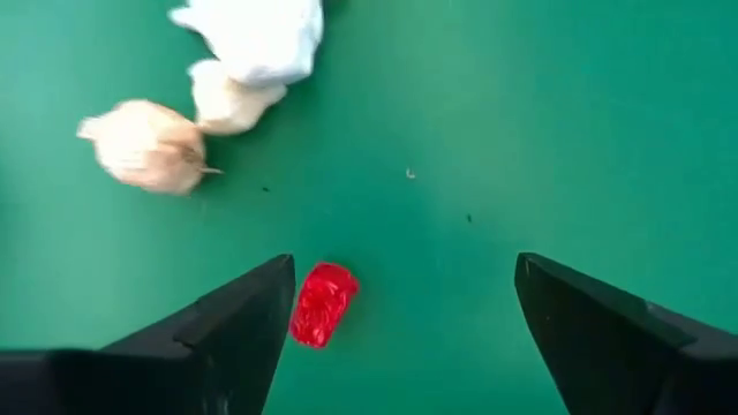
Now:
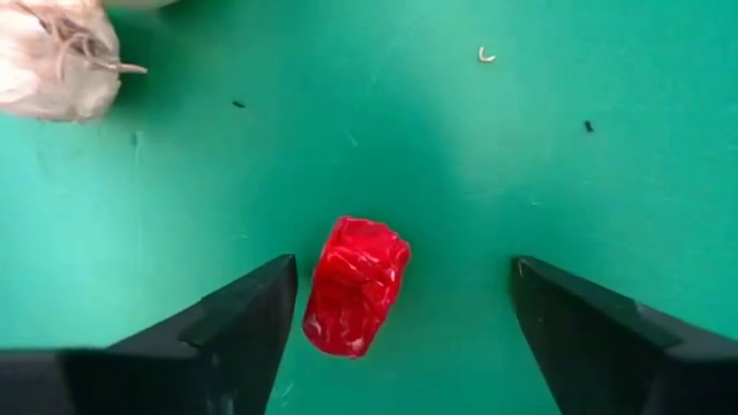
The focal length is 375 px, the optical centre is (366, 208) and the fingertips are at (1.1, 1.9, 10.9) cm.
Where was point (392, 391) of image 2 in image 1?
[343, 372]
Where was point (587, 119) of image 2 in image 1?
[469, 214]
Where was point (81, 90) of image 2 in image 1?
[182, 179]
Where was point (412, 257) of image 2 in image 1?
[361, 289]
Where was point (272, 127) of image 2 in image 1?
[283, 203]
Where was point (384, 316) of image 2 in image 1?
[338, 320]
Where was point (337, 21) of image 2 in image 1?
[329, 148]
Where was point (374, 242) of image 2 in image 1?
[336, 277]
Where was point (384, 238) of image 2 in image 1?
[343, 275]
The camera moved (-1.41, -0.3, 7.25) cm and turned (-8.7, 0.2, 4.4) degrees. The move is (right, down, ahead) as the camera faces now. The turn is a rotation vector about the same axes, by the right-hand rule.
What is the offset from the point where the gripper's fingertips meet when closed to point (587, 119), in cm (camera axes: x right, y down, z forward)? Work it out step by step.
Match in image 1: (469, 214)
Lens distortion: small
Corrected for the turn = (469, 214) rotated by (8.7, -0.2, -4.4) degrees = (467, 149)
Shift in x = 467 - 587 = -120 px
Pixels from centre = 467 - 366 = 101 px
Depth = (focal length × move right - pixels from centre × move ahead) / shift = (375 × (-1.41) - 101 × 7.25) / (-120) = (-528.75 - 732.25) / (-120) = -1261 / (-120) = 10.5 cm
Right of the camera = (x - centre x) × depth / focal length = (587 - 366) × 10.5 / 375 = 6.2 cm
Down from the camera = (y - centre y) × depth / focal length = (119 - 208) × 10.5 / 375 = -2.5 cm
From the fingertips = (right, down, depth) - fingertips = (6.2, -2.5, 10.5) - (1.1, 1.9, 10.9) = (5.1, -4.4, -0.4) cm
If I closed now, would that point be between the fingertips? no
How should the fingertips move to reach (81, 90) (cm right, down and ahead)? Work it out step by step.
Match in image 1: (182, 179)
Lens distortion: small
Corrected for the turn = (182, 179) rotated by (8.7, -0.2, -4.4) degrees = (173, 135)
Shift in x = 173 - 81 = 92 px
Pixels from centre = 173 - 366 = -193 px
Depth = (focal length × move right - pixels from centre × move ahead) / shift = (375 × (-1.41) - (-193) × 7.25) / 92 = (-528.75 - (-1399.25)) / 92 = 870.5 / 92 = 9.5 cm
Right of the camera = (x - centre x) × depth / focal length = (81 - 366) × 9.5 / 375 = -7.2 cm
Down from the camera = (y - centre y) × depth / focal length = (90 - 208) × 9.5 / 375 = -3.0 cm
From the fingertips = (right, down, depth) - fingertips = (-7.2, -3.0, 9.5) - (1.1, 1.9, 10.9) = (-8.3, -4.9, -1.4) cm
If I closed now, would that point be between the fingertips? no
